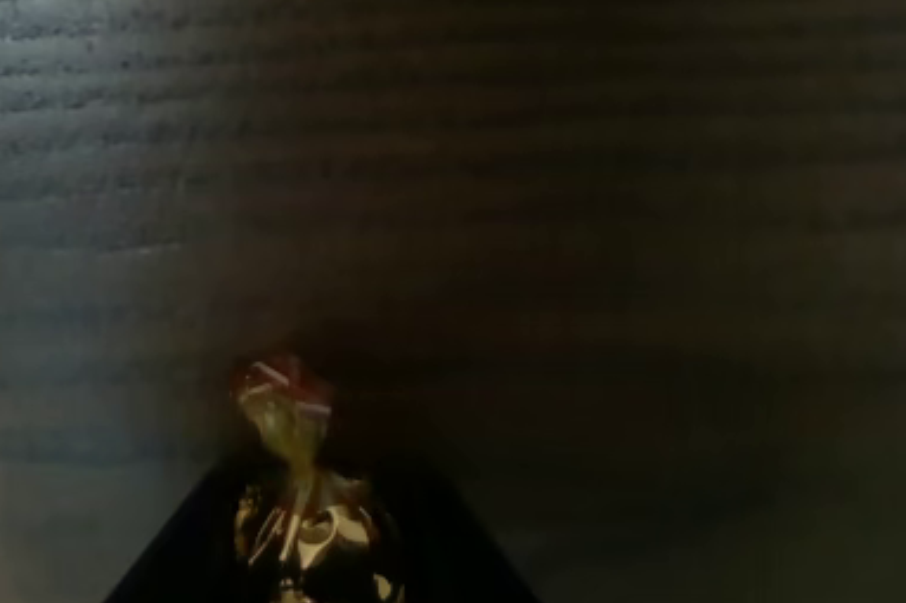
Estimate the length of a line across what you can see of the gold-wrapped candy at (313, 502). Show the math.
Actual span ≈ 1.5 cm
Edges: (240, 507), (374, 499)
Span in the image = √((374 - 240)² + (507 - 499)²) = 134 px
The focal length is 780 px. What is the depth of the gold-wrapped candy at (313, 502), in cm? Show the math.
Depth = focal length · actual span / span in the image = 780 · 1.5 / 134 = 8.7 cm
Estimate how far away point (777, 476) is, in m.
0.095
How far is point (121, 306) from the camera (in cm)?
8.8
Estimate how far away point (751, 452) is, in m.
0.094
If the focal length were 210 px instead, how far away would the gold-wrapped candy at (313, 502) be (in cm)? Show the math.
Depth = focal length · actual span / span in the image = 210 · 1.5 / 134 = 2.4 cm
